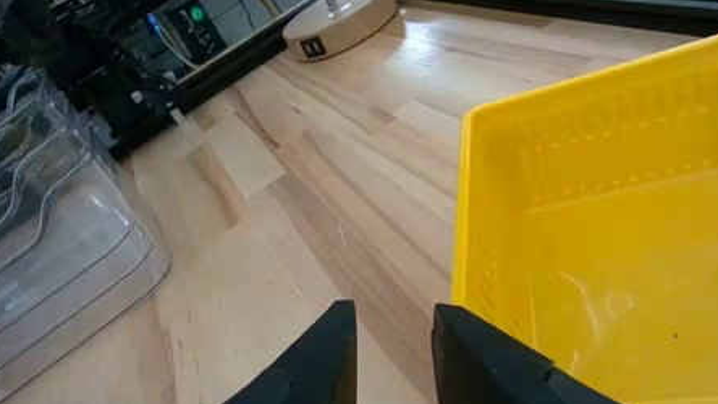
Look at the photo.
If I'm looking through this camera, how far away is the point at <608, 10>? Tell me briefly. I'd estimate 39.7 centimeters.
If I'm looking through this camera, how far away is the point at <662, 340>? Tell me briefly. I'd estimate 18.5 centimeters.
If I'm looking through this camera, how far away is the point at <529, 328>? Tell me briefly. I'd estimate 20.9 centimeters.
